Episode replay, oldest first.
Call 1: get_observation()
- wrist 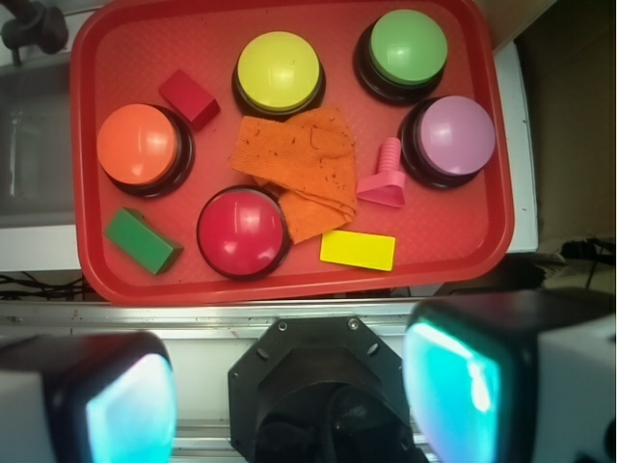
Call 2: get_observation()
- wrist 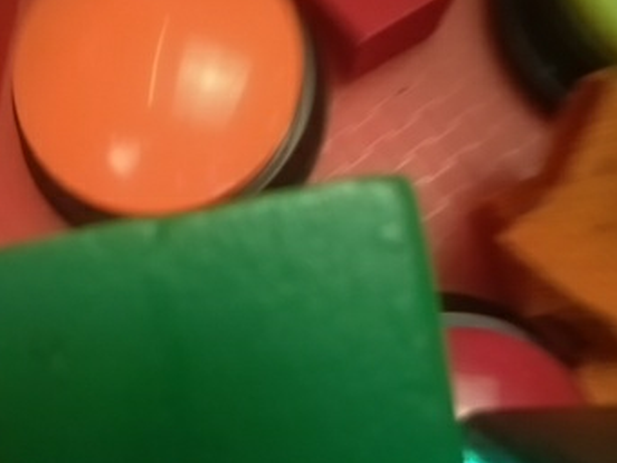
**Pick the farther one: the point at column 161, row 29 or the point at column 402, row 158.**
the point at column 402, row 158

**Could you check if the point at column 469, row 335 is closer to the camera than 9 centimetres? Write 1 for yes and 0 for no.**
0

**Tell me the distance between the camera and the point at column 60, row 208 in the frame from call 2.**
The depth is 15.7 centimetres.

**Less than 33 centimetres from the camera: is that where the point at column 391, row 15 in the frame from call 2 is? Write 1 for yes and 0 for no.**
1

